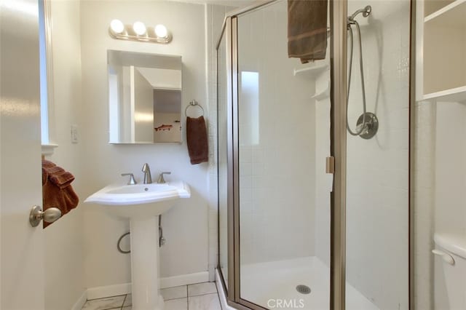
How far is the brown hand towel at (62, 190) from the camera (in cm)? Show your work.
Endpoints: (42, 158), (62, 215)
True size ≈ 24.3 cm
Size in pixels = √((62 - 42)² + (215 - 158)²) = 60 px
Focal length ≈ 220 px
Depth = focal length · true size / size in pixels = 220 · 24.3 / 60 = 89.1 cm
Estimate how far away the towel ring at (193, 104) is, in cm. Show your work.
Endpoints: (184, 110), (203, 110)
True size ≈ 15.5 cm
Size in pixels = 203 - 184 = 19 px
Depth = focal length · true size / size in pixels = 220 · 15.5 / 19 = 179.5 cm
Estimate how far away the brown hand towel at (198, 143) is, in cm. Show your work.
Endpoints: (195, 117), (199, 164)
True size ≈ 36.0 cm
Size in pixels = √((199 - 195)² + (164 - 117)²) = 47 px
Depth = focal length · true size / size in pixels = 220 · 36.0 / 47 = 168.5 cm
